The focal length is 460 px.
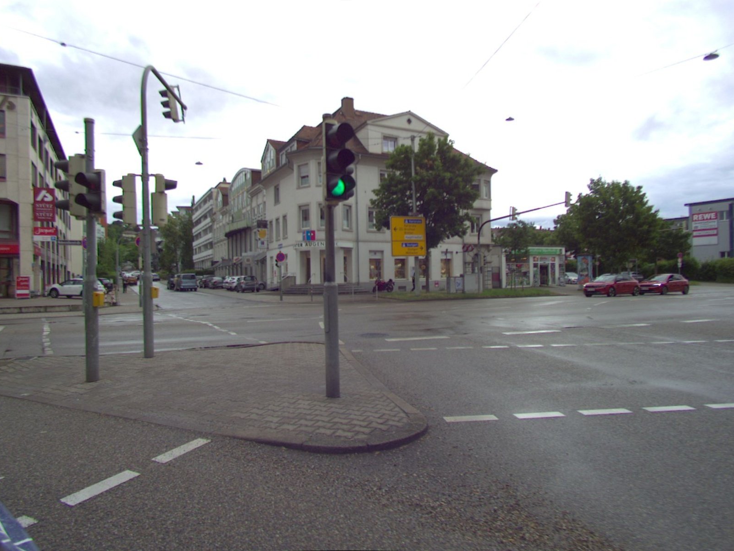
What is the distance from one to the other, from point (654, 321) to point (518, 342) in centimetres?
637

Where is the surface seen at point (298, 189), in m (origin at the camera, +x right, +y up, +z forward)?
(-5.55, 6.68, 36.59)

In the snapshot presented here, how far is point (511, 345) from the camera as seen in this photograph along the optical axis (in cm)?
937

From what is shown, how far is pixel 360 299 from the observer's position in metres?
32.6

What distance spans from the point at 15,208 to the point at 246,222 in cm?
2691

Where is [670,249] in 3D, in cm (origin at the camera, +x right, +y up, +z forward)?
(3966, 333, 6165)

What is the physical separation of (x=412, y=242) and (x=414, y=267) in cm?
1092

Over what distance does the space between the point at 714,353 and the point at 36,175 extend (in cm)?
4267

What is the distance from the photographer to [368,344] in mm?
9684

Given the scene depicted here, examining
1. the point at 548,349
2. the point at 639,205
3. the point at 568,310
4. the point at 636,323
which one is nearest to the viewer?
the point at 548,349

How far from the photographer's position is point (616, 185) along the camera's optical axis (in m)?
43.3

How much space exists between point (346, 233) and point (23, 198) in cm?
2338

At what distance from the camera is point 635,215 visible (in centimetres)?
4215

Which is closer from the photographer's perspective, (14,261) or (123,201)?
(123,201)

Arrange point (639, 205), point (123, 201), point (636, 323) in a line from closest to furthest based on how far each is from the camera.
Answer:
point (123, 201)
point (636, 323)
point (639, 205)

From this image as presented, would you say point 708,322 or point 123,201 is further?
point 708,322

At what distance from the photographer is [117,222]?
24.6 feet

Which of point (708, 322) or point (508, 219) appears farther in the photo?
point (508, 219)

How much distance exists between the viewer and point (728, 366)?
285 inches

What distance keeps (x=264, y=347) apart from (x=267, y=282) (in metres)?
38.3

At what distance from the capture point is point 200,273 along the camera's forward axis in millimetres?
76562

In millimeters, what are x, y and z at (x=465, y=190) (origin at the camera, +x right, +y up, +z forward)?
(6481, 5433, 30436)

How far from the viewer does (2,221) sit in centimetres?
3291
